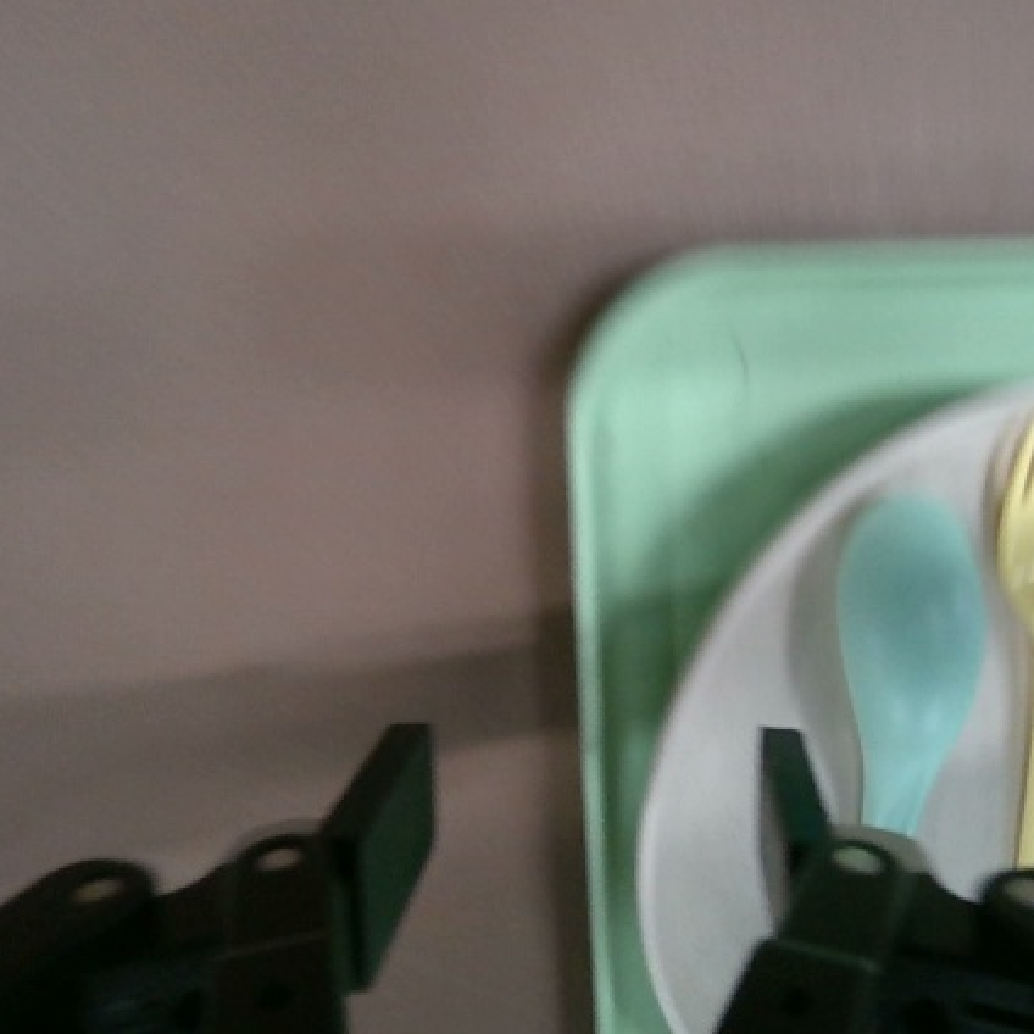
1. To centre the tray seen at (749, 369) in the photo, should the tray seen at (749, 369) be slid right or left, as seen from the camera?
left
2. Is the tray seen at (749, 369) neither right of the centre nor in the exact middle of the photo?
no
